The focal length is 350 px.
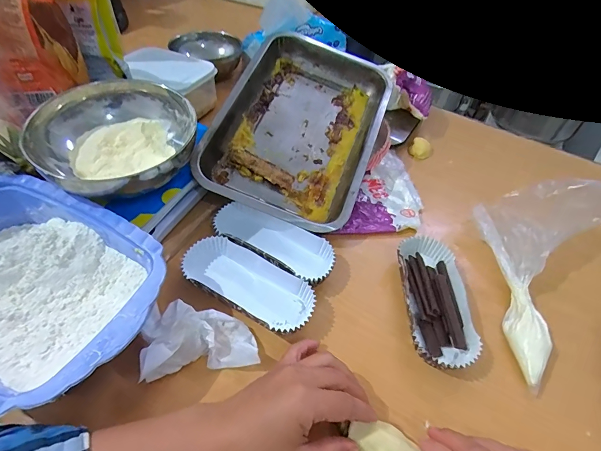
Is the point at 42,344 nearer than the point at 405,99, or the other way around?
the point at 42,344

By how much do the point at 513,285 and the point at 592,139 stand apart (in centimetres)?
151.4

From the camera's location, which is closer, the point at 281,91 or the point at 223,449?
the point at 223,449

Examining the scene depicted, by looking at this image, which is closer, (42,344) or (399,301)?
(42,344)

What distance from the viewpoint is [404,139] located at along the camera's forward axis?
1.853 feet

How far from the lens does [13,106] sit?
439 millimetres

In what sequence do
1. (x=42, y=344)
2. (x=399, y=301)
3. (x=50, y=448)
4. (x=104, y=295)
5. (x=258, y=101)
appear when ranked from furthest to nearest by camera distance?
(x=258, y=101) > (x=399, y=301) > (x=104, y=295) > (x=42, y=344) > (x=50, y=448)

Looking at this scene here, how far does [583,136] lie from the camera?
148.5cm

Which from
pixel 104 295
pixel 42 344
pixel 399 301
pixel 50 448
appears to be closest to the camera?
pixel 50 448

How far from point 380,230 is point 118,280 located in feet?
1.01

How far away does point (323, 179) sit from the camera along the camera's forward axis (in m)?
0.48

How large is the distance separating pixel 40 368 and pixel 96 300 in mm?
71

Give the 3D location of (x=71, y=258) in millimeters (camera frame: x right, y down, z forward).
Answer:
(-230, 33, 352)

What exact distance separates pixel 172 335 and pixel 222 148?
9.90 inches

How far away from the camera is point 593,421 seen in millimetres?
323

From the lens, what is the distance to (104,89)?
42.0 cm

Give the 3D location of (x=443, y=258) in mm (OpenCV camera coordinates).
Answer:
(169, 39, 414)

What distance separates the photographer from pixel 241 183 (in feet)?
1.50

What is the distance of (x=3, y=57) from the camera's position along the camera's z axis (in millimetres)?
404

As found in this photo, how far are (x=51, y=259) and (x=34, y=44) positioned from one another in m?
0.26

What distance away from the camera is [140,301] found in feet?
0.97

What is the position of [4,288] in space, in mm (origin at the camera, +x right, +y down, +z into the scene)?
(-288, 61, 341)

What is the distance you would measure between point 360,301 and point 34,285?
1.094 ft
